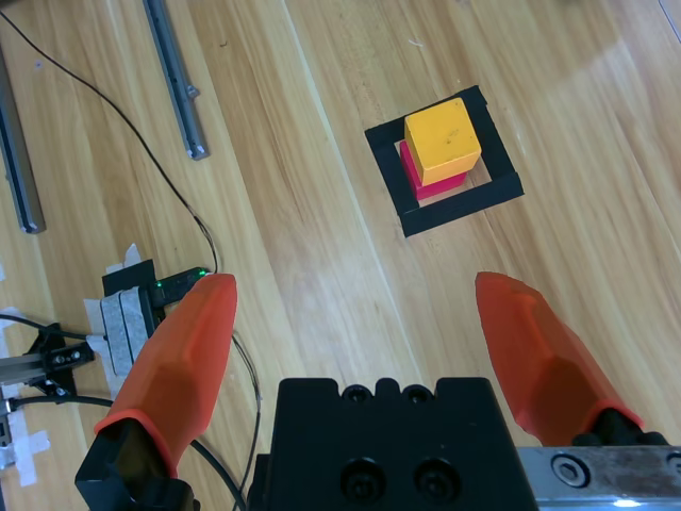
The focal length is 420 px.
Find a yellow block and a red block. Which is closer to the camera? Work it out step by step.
Yellow block: pixel (441, 137), depth ≈ 27.4 cm
Red block: pixel (421, 192), depth ≈ 33.2 cm
Compare the depths: 27.4 < 33.2
Closer: yellow block
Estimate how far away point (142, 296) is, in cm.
36.8
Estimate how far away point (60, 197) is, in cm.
41.6
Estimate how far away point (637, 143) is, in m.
0.326
